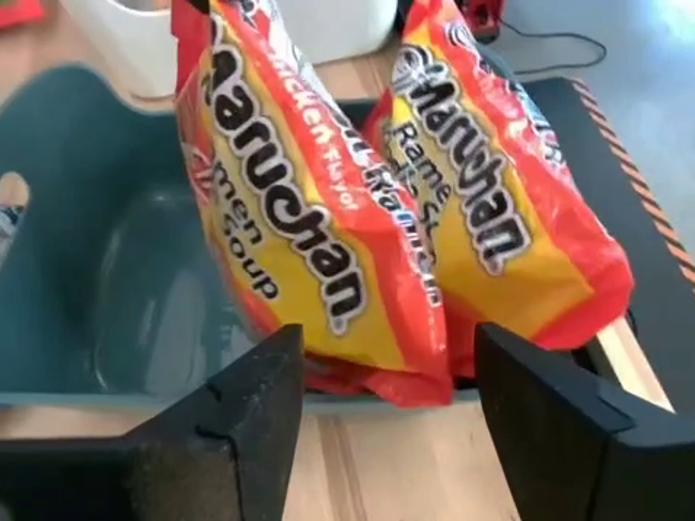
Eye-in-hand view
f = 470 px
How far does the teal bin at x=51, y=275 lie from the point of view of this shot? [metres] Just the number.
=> 0.207
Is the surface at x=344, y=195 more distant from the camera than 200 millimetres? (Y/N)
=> N
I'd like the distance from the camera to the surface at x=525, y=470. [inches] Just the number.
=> 3.2
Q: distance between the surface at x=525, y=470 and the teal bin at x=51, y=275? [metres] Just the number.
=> 0.206
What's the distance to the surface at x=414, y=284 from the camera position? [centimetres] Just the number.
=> 10.9
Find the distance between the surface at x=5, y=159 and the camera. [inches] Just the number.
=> 7.3
